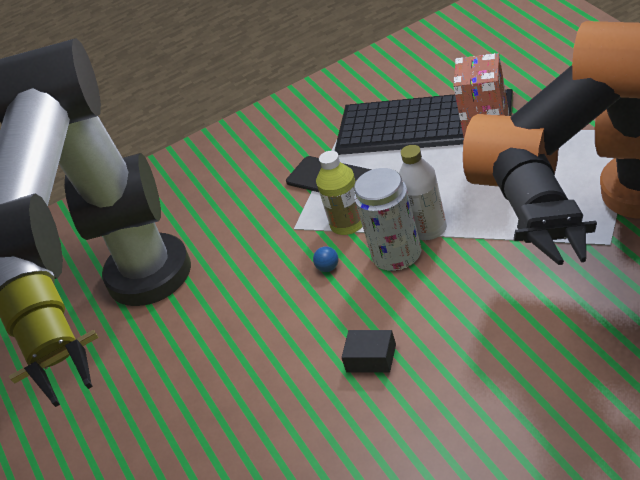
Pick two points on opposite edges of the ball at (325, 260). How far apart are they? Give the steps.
Physical span ≈ 3.9 cm
Edge pixels: (325, 246), (325, 271)
Apparent span = 271 - 246 = 25 px
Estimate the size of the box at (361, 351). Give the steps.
Physical span ≈ 7.2 cm
Edge pixels: (343, 351), (394, 351)
Apparent span = 394 - 343 = 51 px
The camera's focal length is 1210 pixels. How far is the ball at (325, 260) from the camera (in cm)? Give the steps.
Depth = focal length · physical span / apparent span = 1210 · 3.9 / 25 = 188.8 cm
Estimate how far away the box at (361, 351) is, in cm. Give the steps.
Depth = focal length · physical span / apparent span = 1210 · 7.2 / 51 = 170.8 cm
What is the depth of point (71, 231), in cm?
212.0
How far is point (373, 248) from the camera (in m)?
1.830
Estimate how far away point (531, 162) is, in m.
1.616
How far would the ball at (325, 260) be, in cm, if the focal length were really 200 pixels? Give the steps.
Depth = focal length · physical span / apparent span = 200 · 3.9 / 25 = 31.2 cm
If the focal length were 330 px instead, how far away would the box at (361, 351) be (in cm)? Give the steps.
Depth = focal length · physical span / apparent span = 330 · 7.2 / 51 = 46.6 cm
